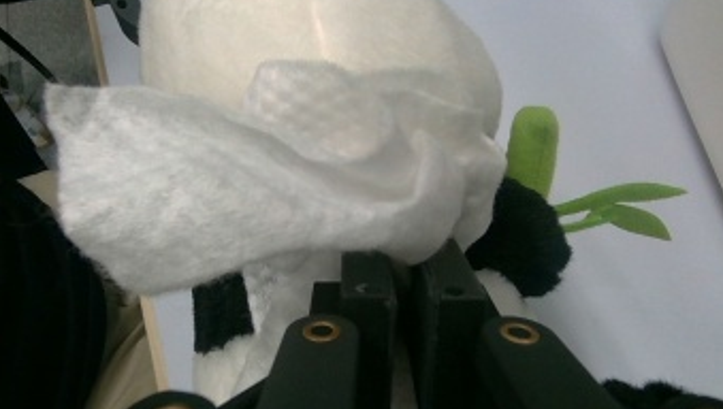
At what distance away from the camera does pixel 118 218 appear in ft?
0.251

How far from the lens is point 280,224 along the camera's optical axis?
3.25 inches

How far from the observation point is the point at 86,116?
3.05 inches

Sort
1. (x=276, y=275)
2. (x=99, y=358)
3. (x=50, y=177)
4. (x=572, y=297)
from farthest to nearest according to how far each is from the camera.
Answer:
(x=50, y=177) > (x=99, y=358) > (x=572, y=297) > (x=276, y=275)

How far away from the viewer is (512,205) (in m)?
0.135

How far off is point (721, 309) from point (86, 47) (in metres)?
1.528

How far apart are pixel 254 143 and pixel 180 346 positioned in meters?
0.192

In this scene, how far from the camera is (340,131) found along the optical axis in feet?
0.293

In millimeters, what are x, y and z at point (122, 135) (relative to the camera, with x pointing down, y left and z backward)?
(-12, 41, -78)

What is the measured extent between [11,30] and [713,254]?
175.6 centimetres

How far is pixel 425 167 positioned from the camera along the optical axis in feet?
0.295

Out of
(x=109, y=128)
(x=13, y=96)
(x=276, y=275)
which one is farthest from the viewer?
(x=13, y=96)

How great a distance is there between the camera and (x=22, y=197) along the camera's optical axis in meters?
0.377

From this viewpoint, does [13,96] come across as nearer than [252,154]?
No

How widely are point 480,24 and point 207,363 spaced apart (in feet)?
0.995

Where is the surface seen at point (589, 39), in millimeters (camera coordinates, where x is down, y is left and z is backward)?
(-112, -155, -324)

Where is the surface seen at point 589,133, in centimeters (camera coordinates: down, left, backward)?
(-4.3, -13.9, -28.7)

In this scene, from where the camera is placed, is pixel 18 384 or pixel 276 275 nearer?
pixel 276 275

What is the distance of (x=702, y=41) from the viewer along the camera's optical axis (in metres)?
0.266

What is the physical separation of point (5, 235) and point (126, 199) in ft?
1.109

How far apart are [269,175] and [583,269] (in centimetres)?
21.4

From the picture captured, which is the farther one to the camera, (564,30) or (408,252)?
(564,30)

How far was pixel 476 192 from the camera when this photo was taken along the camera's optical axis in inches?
4.07
